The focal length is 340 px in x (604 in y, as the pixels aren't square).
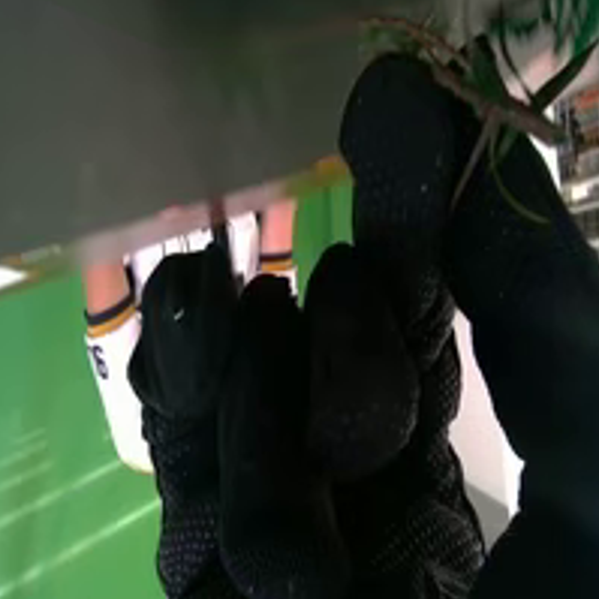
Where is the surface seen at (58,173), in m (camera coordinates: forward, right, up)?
(0.168, -0.116, 0.034)

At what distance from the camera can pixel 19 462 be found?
0.87 metres

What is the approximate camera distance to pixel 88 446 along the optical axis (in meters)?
0.93

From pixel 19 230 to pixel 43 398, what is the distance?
2.757ft

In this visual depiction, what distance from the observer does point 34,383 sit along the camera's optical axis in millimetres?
874

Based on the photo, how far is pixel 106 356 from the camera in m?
0.73

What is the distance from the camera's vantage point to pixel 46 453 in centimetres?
88.9

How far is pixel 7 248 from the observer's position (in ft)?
0.75

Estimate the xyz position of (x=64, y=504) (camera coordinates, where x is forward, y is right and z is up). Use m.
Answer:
(0.917, -0.621, -0.306)

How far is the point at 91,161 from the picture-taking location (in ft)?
0.55

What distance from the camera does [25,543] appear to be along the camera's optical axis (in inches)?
34.87

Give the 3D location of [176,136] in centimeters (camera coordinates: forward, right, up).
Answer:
(17.6, -6.3, 4.7)

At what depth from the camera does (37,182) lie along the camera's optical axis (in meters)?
0.17
